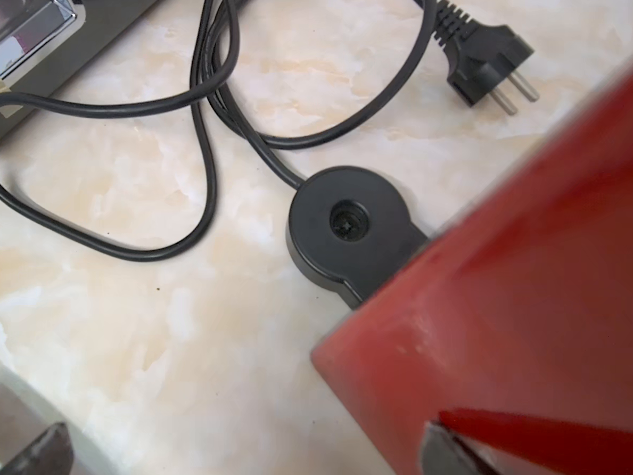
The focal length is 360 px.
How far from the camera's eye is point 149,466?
14.6 centimetres

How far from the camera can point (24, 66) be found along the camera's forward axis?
175 mm

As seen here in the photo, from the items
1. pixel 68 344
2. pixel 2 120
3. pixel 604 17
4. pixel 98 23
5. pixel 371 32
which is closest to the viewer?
pixel 68 344

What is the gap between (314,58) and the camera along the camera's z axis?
0.239m

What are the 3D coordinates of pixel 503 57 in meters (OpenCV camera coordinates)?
(0.094, -0.087, 0.211)

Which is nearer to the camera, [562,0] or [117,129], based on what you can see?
[117,129]

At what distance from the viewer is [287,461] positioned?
156 mm

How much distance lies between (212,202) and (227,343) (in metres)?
0.070

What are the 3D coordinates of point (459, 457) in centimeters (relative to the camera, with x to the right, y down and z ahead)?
(3.0, 4.5, 8.5)

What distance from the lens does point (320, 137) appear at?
0.683 feet

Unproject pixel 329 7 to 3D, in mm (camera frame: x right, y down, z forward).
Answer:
(6, -148, 256)

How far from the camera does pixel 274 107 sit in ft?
0.726

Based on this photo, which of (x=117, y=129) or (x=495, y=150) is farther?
(x=495, y=150)

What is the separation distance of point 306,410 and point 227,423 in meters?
0.037

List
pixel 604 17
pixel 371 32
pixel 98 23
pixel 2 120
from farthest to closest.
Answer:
pixel 604 17 > pixel 371 32 > pixel 98 23 > pixel 2 120

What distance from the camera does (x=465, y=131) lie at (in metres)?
0.232

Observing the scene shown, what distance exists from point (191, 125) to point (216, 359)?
130 mm

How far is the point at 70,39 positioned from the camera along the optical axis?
0.190 m

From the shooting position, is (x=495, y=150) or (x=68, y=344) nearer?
(x=68, y=344)

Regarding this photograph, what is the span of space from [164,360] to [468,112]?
0.218 m

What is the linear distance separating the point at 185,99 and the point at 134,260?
8.1 cm

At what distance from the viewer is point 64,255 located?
0.172 metres

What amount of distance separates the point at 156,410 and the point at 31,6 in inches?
8.86
